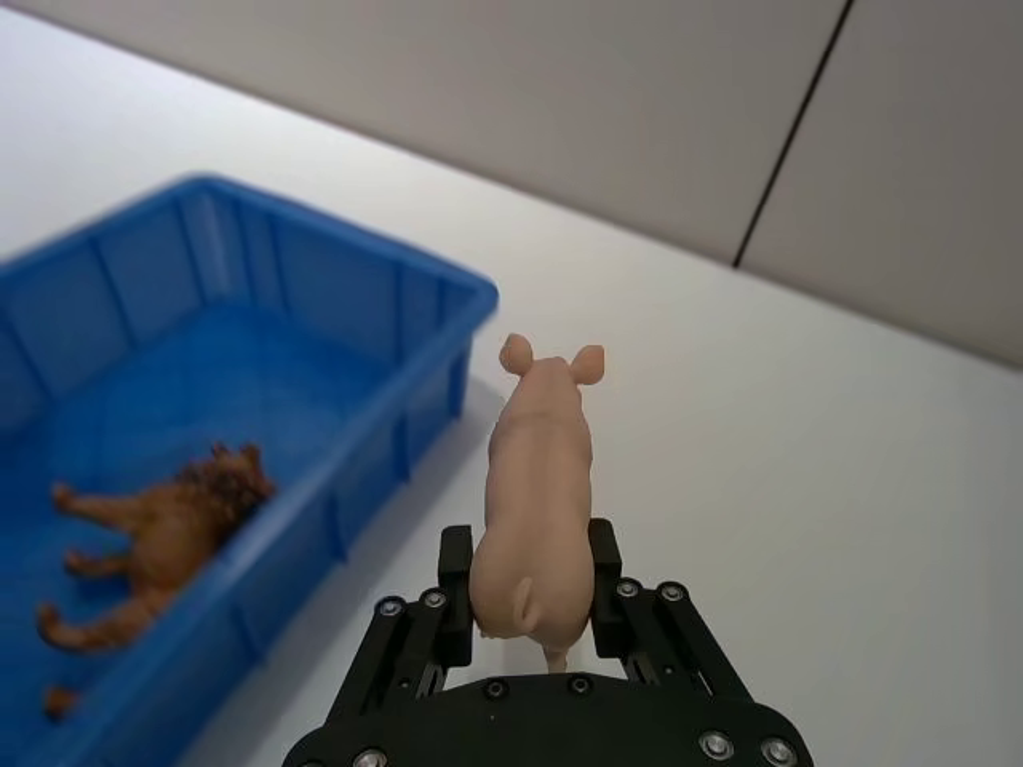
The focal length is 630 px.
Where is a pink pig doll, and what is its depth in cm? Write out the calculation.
Pixel: (539, 464)
Edges: (487, 496), (590, 510)
Span in the image = sqrt((590 - 487)^2 + (510 - 496)^2) = 104 px
Real span: about 2.7 cm
Distance = focal length * real span / span in the image = 630 * 2.7 / 104 = 16.4 cm
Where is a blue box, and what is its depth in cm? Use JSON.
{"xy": [408, 280], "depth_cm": 29.8}
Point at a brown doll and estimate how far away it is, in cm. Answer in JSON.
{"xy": [162, 552], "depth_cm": 21.5}
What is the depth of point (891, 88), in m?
0.36
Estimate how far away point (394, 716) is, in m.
0.11
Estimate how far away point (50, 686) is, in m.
0.20
